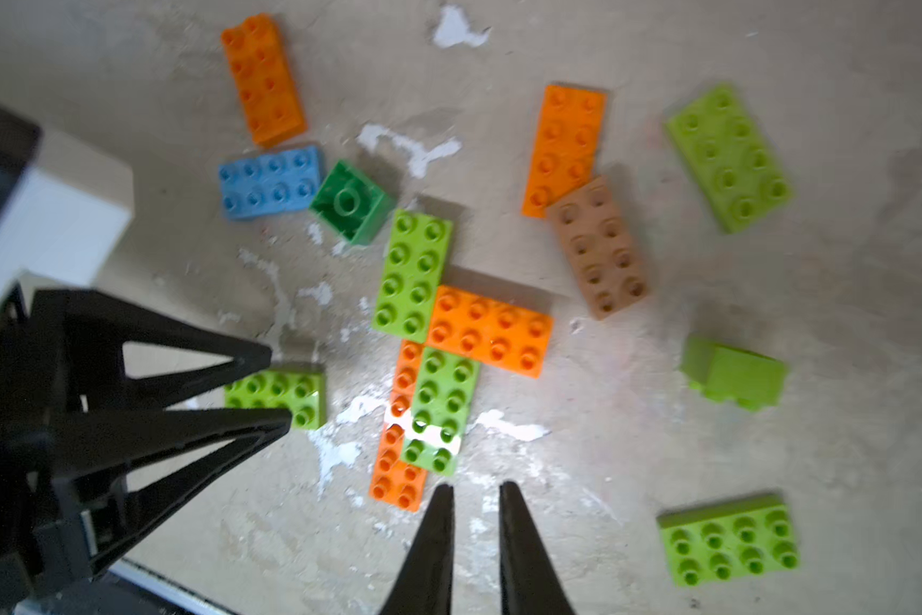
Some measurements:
Q: Could you say whether the lime green brick at pixel 273,389 or the blue brick at pixel 269,184 is closer to the end effector tips? Answer in a sentence.
A: Weighing the lime green brick at pixel 273,389 against the blue brick at pixel 269,184, the one closer to the hand is the lime green brick.
Q: What's the lateral misalignment of the green square at pixel 716,134 relative to the jaws? Answer in a sentence.
A: The side-to-side move that centers the gripper on the green square at pixel 716,134 is 11.9 cm to the right.
Q: Determine if the end effector, advanced 30 cm along its pointing direction, would still be short of the green square at pixel 716,134. True or false?
A: False.
Q: Looking at the wrist feed, should the fingers be moved up or down to point at the green square at pixel 716,134? Answer in a sentence.
A: In the camera picture, the vertical way to aim at the green square at pixel 716,134 is up.
